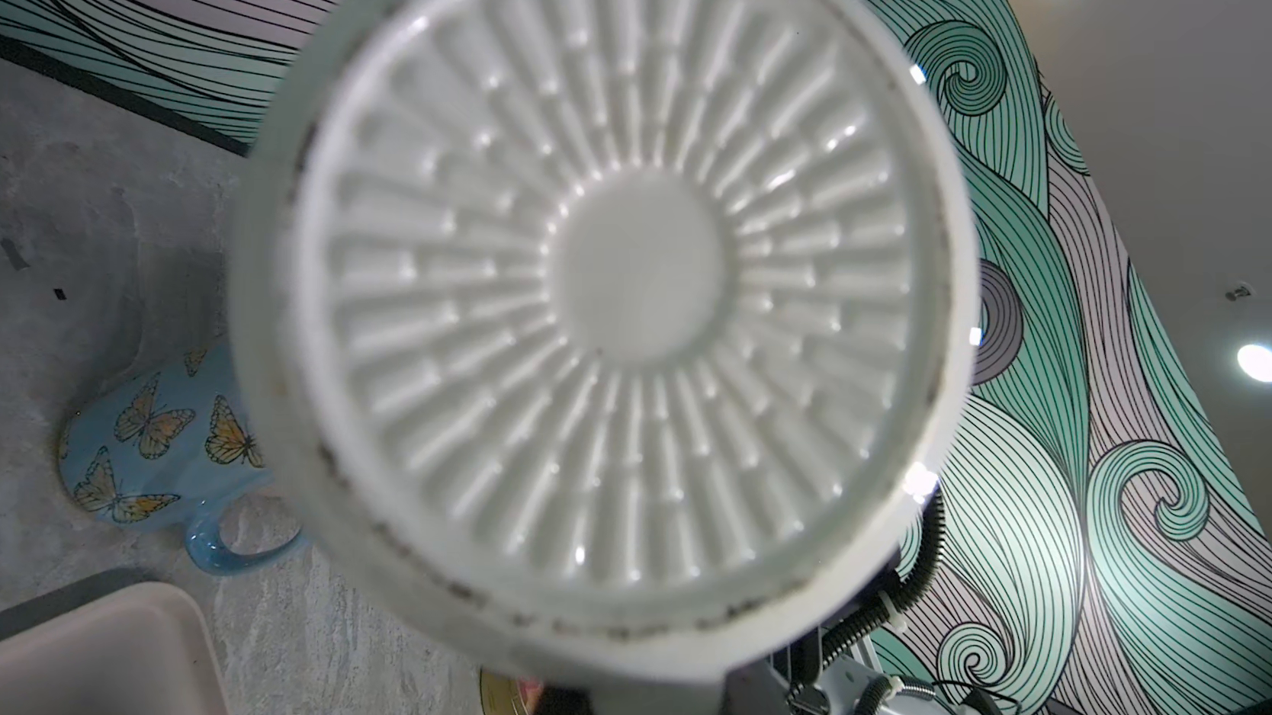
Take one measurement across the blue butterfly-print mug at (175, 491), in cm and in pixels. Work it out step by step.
Actual span ≈ 11.4 cm
Edge pixels: (132, 380), (206, 571)
Span in pixels = √((206 - 132)² + (571 - 380)²) = 205 px
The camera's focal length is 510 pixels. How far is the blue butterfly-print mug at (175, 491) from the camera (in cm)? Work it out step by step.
Depth = focal length · actual span / span in pixels = 510 · 11.4 / 205 = 28.4 cm
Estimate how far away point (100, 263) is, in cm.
34.1
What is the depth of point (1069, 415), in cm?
69.3
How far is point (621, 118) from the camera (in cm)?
7.0
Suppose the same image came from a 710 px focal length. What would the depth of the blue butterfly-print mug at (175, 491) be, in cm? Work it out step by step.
Depth = focal length · actual span / span in pixels = 710 · 11.4 / 205 = 39.5 cm
